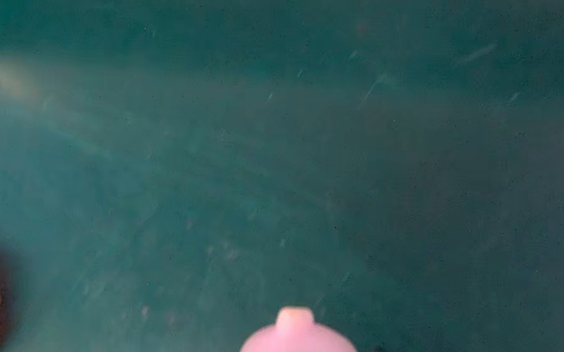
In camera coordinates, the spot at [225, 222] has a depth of 16.8 centimetres.
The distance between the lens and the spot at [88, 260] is 17.3 centimetres.
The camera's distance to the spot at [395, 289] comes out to 15.5 centimetres.
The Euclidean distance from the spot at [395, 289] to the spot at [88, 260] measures 11.9 centimetres.
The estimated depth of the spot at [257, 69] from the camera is 17.7 centimetres.
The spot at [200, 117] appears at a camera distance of 17.7 centimetres.
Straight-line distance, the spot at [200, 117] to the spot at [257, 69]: 3.0 centimetres.
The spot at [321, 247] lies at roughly 16.1 centimetres from the camera.
